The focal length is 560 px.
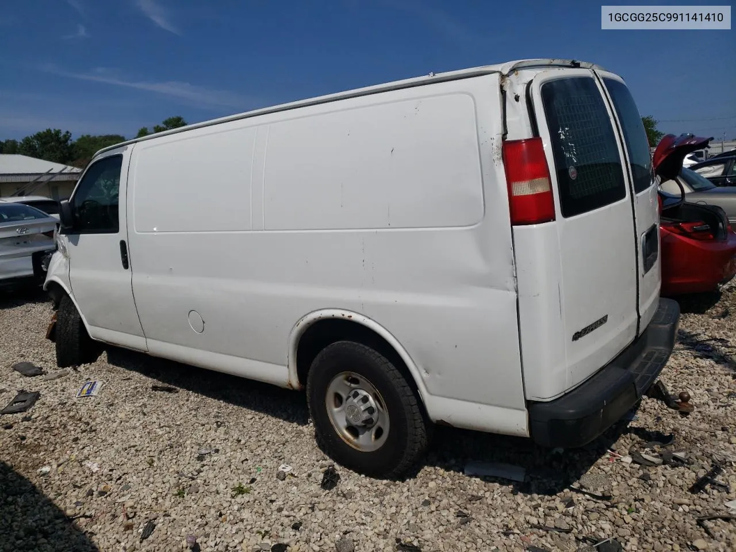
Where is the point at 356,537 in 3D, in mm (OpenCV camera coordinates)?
(-58, 1359, 2914)

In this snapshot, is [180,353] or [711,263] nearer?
[180,353]

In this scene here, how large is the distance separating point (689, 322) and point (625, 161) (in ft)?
10.7

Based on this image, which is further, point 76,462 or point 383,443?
point 76,462

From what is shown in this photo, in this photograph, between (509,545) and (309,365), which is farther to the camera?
(309,365)

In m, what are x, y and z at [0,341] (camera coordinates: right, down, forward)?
(-4.64, 0.83, 7.10)

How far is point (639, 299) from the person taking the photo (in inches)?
126

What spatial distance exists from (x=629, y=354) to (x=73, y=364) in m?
5.30

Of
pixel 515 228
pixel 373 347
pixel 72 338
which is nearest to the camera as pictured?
pixel 515 228

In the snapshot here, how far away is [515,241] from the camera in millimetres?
2482

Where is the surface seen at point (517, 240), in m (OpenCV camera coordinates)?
(0.66, -0.16, 2.48)

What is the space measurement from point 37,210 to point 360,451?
31.5ft

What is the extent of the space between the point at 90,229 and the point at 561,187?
13.6 feet

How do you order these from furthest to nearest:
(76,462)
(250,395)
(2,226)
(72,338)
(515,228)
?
(2,226) > (72,338) > (250,395) > (76,462) > (515,228)

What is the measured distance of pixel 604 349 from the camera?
2.87m

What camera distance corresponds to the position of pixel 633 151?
3264mm

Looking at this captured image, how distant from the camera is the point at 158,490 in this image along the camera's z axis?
350 centimetres

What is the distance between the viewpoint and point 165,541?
3023 millimetres

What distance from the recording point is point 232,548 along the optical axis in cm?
293

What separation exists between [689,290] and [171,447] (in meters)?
4.83

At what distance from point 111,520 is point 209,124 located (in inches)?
104

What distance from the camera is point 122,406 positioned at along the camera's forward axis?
4789mm

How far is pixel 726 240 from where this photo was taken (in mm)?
5438
